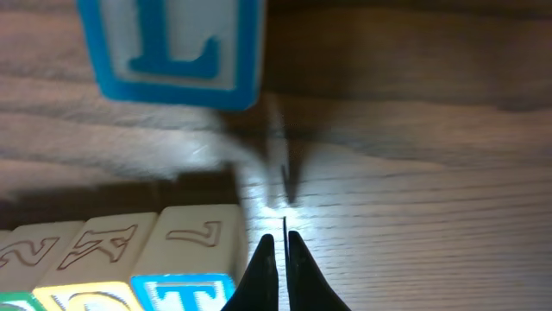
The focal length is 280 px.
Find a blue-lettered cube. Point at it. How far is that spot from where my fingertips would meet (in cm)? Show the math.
Where the fingertips would meet: pixel (272, 257), depth: about 9.5 cm
Blue-lettered cube: pixel (175, 48), depth: about 4.9 cm
Forward = object depth - fingertip depth = 4.9 - 9.5 = -4.6 cm
Right of the fingertips: about -1.7 cm
Down from the fingertips: about -5.3 cm
Total distance = sqrt(forward^2 + right^2 + down^2) = sqrt((-4.6)^2 + (-1.7)^2 + (-5.3)^2) = 7.2 cm
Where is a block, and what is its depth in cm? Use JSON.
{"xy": [83, 284], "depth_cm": 8.2}
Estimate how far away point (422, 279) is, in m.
0.126
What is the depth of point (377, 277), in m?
0.126
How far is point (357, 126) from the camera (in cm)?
8.9
